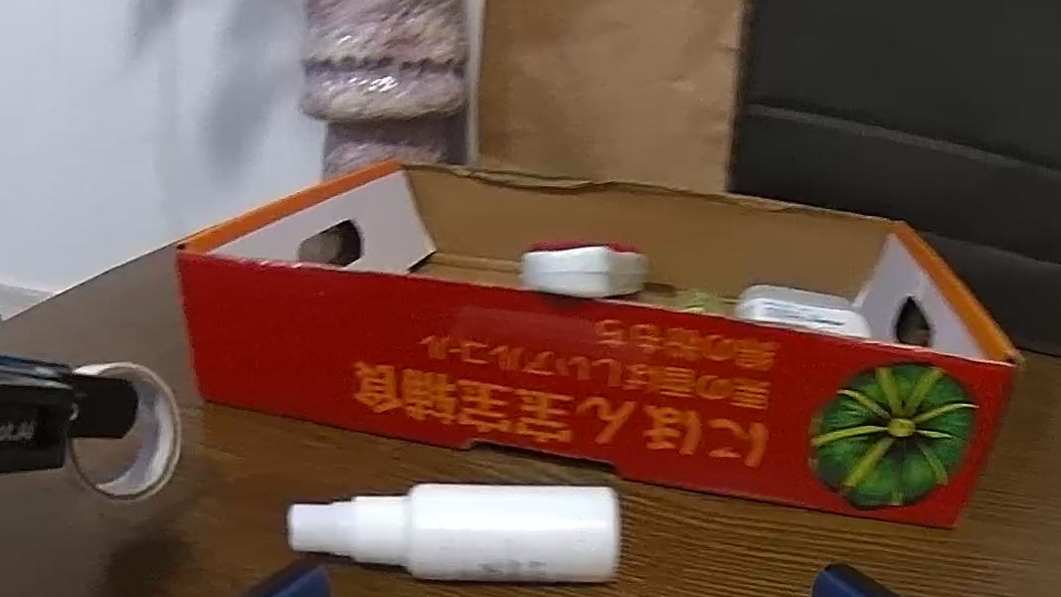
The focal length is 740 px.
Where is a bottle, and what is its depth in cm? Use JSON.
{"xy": [493, 532], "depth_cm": 20.6}
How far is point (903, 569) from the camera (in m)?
0.236
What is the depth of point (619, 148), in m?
0.511
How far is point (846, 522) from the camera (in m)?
0.258
